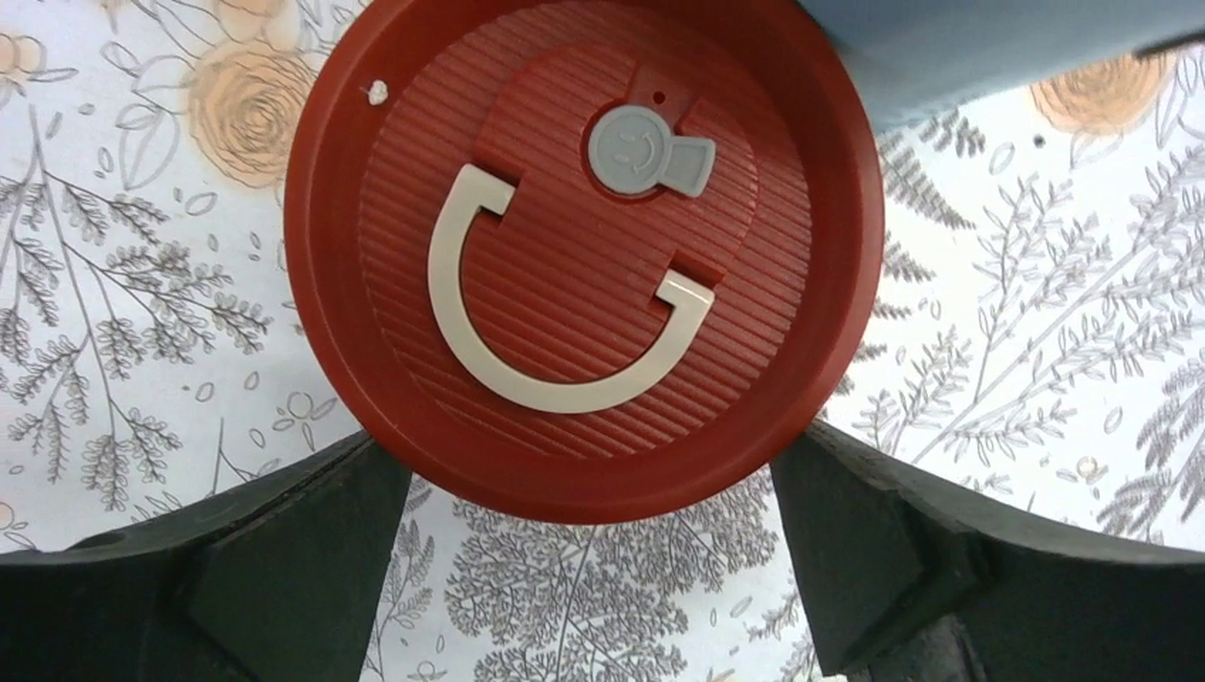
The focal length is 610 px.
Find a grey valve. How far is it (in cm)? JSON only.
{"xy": [648, 149], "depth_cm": 10.9}
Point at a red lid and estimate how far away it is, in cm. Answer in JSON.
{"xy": [569, 256], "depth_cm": 11.2}
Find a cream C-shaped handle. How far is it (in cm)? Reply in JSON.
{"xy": [552, 397], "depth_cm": 11.3}
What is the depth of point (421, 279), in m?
0.115
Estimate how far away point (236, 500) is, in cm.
8.8
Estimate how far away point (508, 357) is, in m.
0.114
